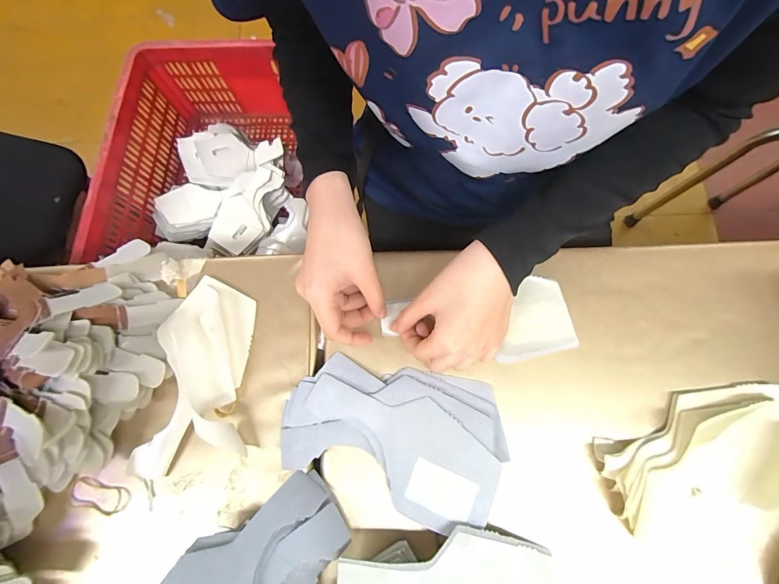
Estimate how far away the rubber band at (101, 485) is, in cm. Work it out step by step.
Opposite edges: (71, 488), (128, 504)
True span ≈ 5.4 cm
Span in the image = √((128 - 71)² + (504 - 488)²) = 59 px
Focal length ≈ 360 px
Distance from the camera = focal length · true span / span in the image = 360 · 5.4 / 59 = 32.9 cm
